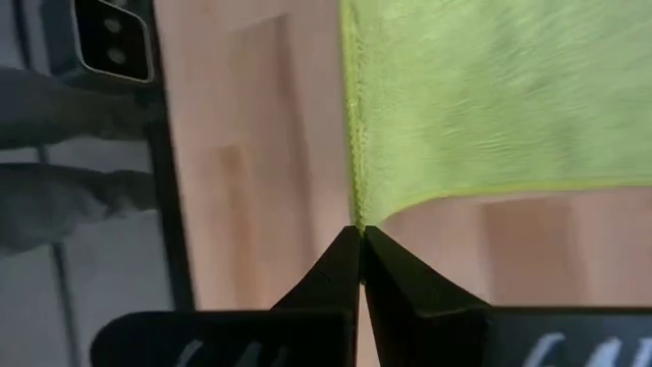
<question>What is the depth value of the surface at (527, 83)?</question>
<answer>approximately 151 millimeters</answer>
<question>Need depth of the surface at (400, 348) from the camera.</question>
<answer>approximately 65 millimeters</answer>
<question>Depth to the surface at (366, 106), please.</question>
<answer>approximately 165 millimeters</answer>
